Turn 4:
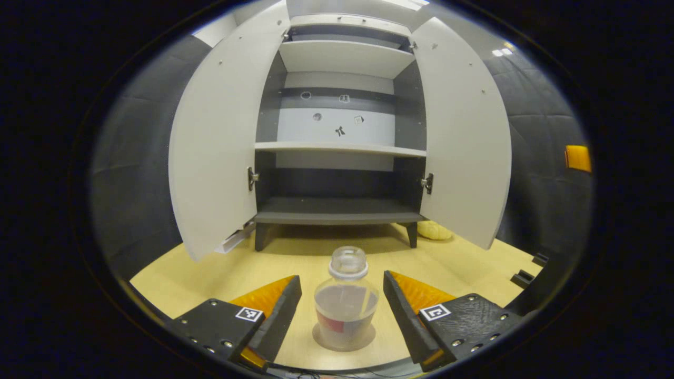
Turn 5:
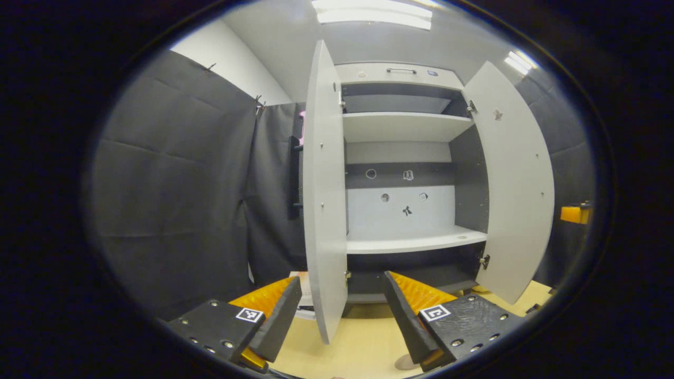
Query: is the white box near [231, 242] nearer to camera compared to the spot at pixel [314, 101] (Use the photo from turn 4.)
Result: yes
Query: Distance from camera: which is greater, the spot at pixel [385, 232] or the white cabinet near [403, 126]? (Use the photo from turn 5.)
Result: The more distant is the spot at pixel [385, 232].
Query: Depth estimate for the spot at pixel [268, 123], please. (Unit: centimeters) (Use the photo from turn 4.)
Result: Approximately 50.1 cm.
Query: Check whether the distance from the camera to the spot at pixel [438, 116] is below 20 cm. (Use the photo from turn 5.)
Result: no
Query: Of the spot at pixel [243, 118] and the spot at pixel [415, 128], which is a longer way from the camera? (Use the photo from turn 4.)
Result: The spot at pixel [415, 128] is the farther one.
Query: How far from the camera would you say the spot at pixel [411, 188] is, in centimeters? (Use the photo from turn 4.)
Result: Estimated at 50.8 cm.
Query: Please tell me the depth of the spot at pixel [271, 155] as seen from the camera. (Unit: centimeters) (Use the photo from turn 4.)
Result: I'd estimate 54.9 cm.
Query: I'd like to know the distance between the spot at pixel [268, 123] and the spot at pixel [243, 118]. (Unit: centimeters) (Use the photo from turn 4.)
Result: Looks like 21.7 cm.
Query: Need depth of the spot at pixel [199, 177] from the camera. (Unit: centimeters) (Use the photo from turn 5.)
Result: Roughly 60.6 cm.
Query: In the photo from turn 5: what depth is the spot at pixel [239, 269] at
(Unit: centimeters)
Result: It's about 72.6 cm away.
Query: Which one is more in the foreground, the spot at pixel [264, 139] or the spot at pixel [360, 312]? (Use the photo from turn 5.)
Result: The spot at pixel [360, 312] is closer.
